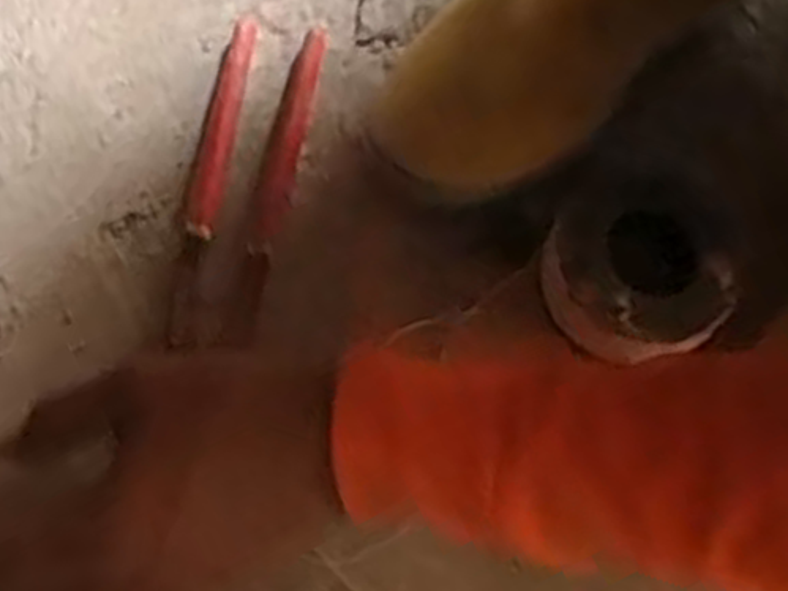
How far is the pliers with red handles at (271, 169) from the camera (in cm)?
58.4
